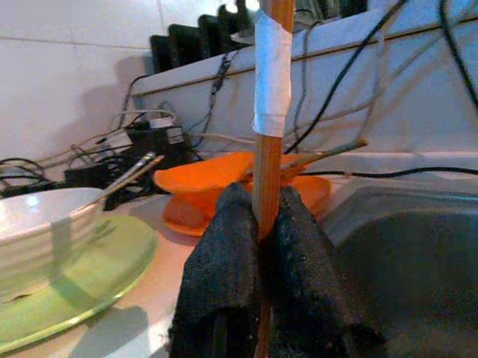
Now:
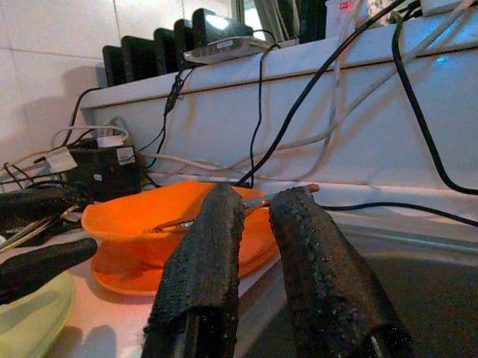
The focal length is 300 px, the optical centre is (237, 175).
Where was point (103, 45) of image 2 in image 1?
[150, 35]
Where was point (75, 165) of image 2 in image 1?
[131, 145]
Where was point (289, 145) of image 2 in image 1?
[332, 116]
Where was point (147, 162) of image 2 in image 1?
[194, 141]
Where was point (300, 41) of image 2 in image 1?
[343, 15]
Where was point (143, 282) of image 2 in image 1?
hidden
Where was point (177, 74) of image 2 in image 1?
[223, 56]
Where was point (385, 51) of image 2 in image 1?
[430, 18]
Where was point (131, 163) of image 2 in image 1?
[180, 142]
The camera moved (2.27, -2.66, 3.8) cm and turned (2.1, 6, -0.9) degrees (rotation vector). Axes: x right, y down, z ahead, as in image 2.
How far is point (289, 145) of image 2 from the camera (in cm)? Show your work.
Same point in image 1: (332, 116)
Lens distortion: small
With the camera's turn undone = (332, 116) rotated by (-2.1, -6, 0.9) degrees = (299, 130)
Shift in y = 130 - 145 = -15 px
Pixels from centre = 130 - 175 = -45 px
Depth = (focal length * move down - pixels from centre * move ahead) / shift = (300 * (-2.66) - (-45) * 3.8) / (-15) = (-798 - (-171)) / (-15) = -627 / (-15) = 41.8 cm
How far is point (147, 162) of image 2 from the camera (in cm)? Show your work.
Same point in image 1: (194, 141)
Lens distortion: small
With the camera's turn undone = (194, 141) rotated by (-2.1, -6, 0.9) degrees = (162, 151)
Shift in x = 162 - 147 = 15 px
Pixels from centre = 162 - 237 = -75 px
Depth = (focal length * move right - pixels from centre * move ahead) / shift = (300 * 2.27 - (-75) * 3.8) / 15 = (681 - (-285)) / 15 = 966 / 15 = 64.4 cm
